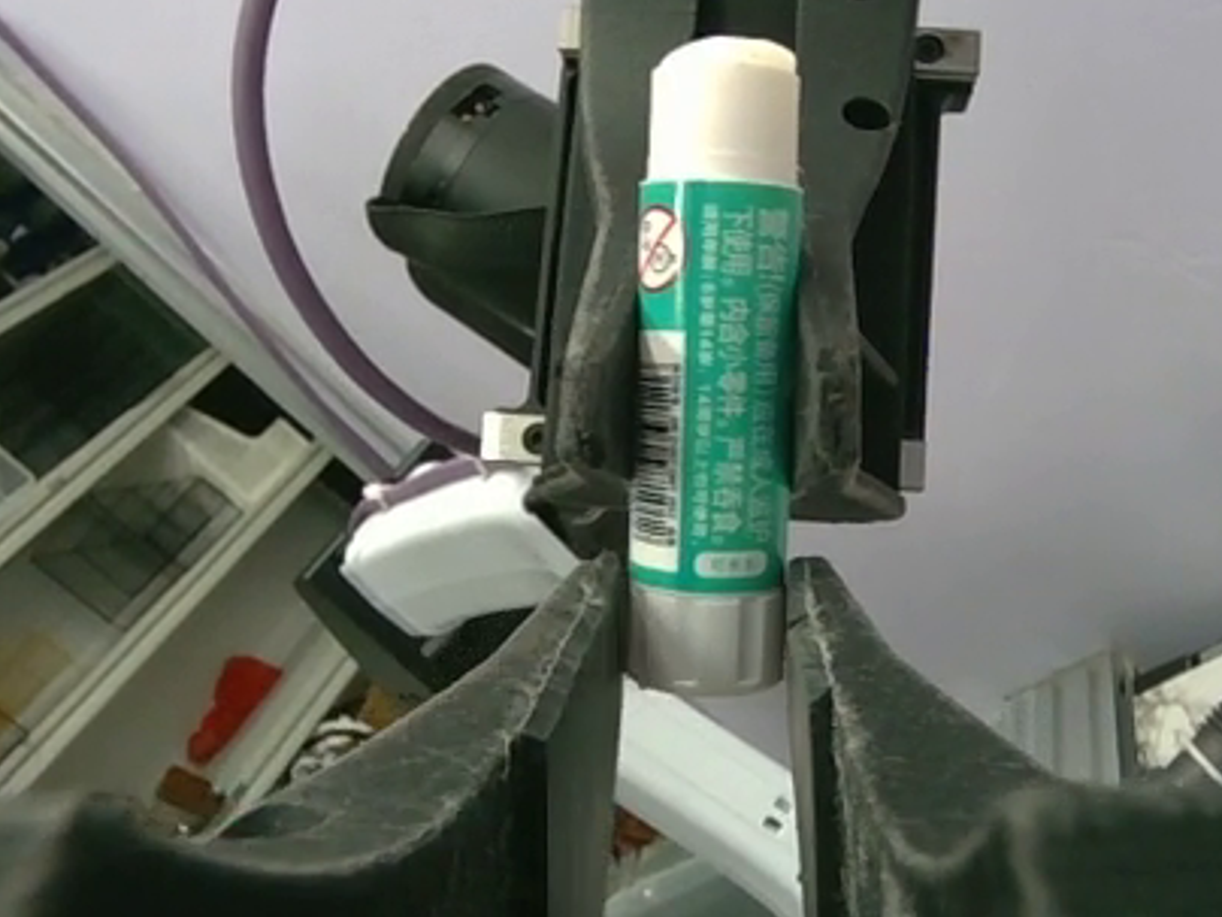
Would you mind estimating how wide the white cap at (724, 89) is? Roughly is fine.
Something like 17 millimeters.
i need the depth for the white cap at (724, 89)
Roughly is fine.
The depth is 134 millimeters.
